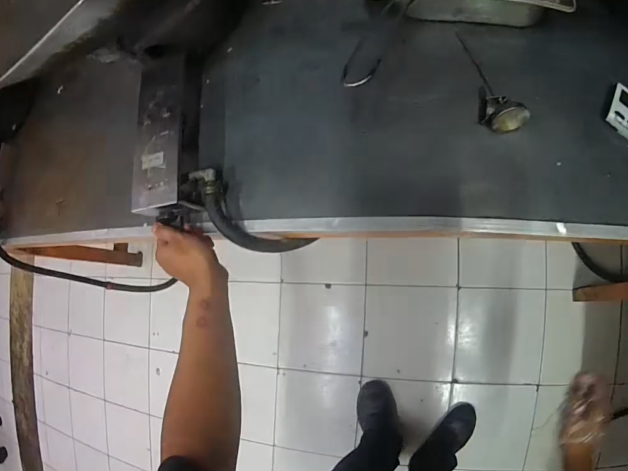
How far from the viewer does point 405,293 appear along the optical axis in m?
1.196

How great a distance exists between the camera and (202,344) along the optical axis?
399mm

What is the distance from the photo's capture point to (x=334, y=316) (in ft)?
4.095

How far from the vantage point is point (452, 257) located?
1.142 metres

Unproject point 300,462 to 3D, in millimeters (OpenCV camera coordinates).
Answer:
(-30, 797, 1194)

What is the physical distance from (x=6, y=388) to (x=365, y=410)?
2.384m

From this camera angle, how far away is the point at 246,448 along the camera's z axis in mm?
1250

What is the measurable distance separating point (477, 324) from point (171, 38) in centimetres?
110.3

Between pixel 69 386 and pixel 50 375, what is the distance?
0.589 feet

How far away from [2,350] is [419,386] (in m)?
2.564

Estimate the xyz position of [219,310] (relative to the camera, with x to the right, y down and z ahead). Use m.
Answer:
(-0.110, 0.087, 0.437)

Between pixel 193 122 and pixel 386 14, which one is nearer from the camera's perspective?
pixel 386 14

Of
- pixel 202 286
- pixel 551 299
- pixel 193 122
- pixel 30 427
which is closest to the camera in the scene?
pixel 202 286

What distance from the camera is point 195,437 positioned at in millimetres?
343

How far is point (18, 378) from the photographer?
1770 mm

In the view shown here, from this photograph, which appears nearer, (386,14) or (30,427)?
(386,14)

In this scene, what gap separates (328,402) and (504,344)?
610 millimetres

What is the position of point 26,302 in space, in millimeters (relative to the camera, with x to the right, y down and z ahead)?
(-1737, 366, 1838)

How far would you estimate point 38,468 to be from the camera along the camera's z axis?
1.669 meters

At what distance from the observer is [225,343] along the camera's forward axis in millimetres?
425

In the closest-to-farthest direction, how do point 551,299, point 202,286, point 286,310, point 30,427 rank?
point 202,286
point 551,299
point 286,310
point 30,427

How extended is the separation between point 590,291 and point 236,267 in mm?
1175

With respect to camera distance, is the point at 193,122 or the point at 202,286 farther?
the point at 193,122
